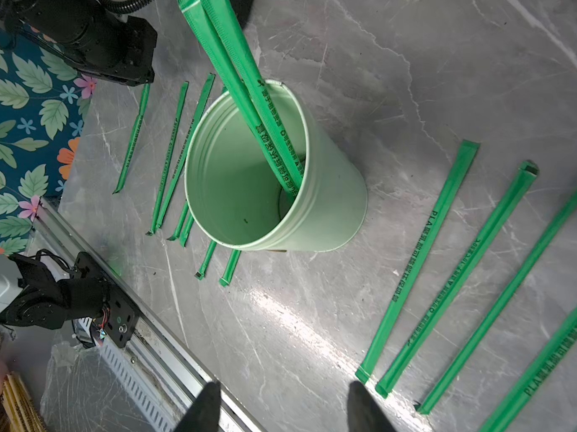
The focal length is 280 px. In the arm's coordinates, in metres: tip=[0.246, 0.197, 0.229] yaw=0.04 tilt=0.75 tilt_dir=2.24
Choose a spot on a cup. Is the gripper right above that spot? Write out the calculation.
Cup: at (338, 201)
Going straight down, the gripper lands at: (379, 316)
Offset right in the image ~ -0.012 m
Offset up in the image ~ 0.092 m
Image right, in the arm's axes = (cos(yaw), sin(yaw)) = (cos(0.04), sin(0.04)) = (0.999, 0.040)
Image up, in the arm's axes = (-sin(yaw), cos(yaw)) = (-0.040, 0.999)
Move = offset right * image right + offset up * image up = -0.012 * (0.999, 0.040) + 0.092 * (-0.040, 0.999) = (-0.016, 0.091) m
Target = tip + move = (0.246, 0.197) + (-0.016, 0.091) = (0.230, 0.288) m
Distance to move = sqrt((-0.016)**2 + 0.091**2) = 0.092 m
Lined up (within 0.02 m)? 0.092 >= 0.02, so no
